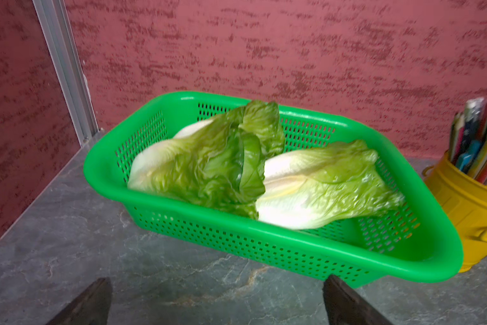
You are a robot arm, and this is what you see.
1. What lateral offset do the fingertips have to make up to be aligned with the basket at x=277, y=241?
2.0 inches right
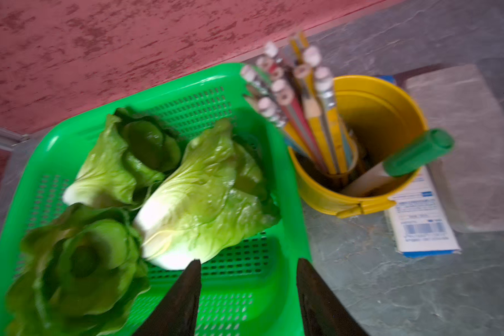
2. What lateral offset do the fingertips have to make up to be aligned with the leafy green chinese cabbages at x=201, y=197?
1.7 inches left
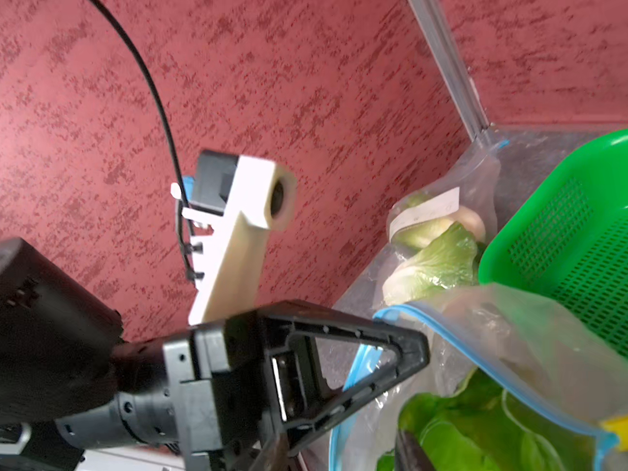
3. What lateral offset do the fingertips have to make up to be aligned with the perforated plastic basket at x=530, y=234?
9.8 inches right
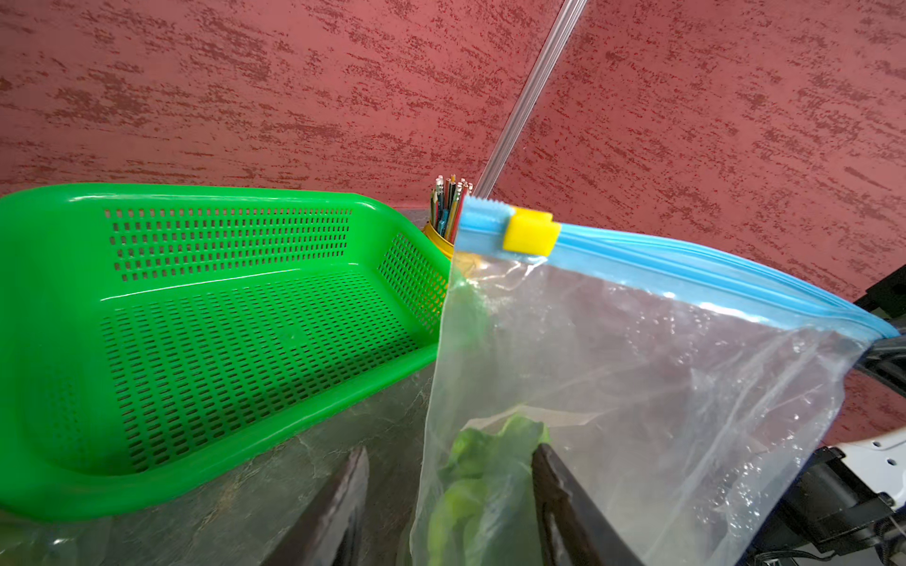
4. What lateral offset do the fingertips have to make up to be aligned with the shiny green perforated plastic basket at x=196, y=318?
10.0 inches left
